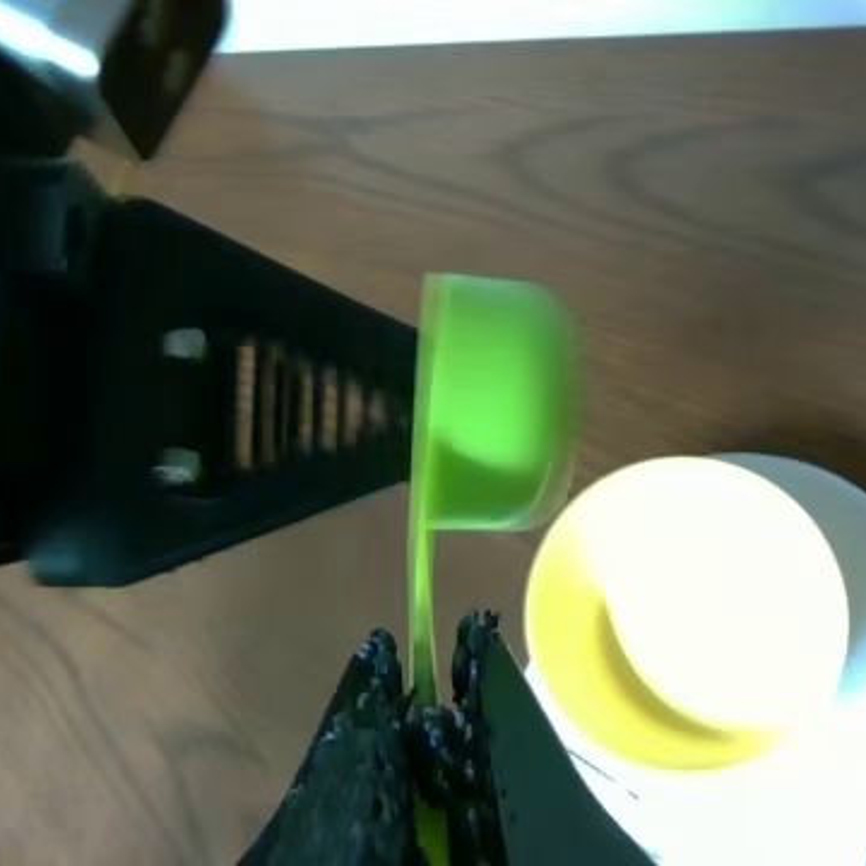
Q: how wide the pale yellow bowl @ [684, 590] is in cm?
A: Close to 11.7 cm.
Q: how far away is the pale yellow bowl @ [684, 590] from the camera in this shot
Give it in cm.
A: I'd estimate 32.8 cm.
